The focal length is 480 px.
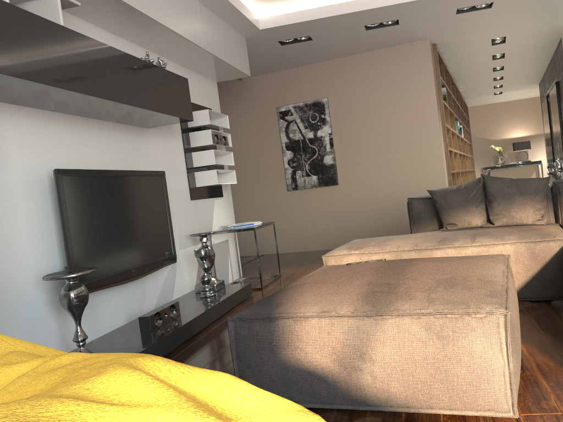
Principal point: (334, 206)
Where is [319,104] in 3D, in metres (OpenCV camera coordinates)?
(-0.21, -1.36, 6.44)

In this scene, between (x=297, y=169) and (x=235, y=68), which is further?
(x=297, y=169)

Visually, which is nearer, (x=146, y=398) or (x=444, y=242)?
(x=146, y=398)

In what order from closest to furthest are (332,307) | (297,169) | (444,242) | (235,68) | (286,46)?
(332,307), (444,242), (235,68), (286,46), (297,169)

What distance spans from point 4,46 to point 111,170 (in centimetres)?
109

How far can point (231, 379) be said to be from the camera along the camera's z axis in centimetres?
42

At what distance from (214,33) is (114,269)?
2.34m

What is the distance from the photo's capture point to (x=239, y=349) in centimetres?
187

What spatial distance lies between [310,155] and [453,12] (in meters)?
2.53

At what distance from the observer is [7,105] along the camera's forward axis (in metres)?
2.45

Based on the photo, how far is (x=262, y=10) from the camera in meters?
4.88

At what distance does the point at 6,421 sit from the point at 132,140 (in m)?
3.56

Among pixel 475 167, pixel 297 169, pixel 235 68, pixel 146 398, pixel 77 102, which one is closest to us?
pixel 146 398

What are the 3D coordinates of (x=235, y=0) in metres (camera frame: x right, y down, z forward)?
(-0.87, -1.80, 4.23)

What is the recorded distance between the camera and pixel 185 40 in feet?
12.3

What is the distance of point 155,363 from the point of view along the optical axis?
40cm

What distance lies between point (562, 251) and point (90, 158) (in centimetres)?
290

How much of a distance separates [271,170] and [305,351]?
5184 mm

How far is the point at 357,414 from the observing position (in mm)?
1765

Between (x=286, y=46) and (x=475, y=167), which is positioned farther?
(x=475, y=167)

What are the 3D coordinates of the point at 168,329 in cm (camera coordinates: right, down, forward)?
(-100, 74, 289)

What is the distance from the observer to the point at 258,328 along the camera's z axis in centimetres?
184

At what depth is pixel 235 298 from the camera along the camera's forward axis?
3.77 metres
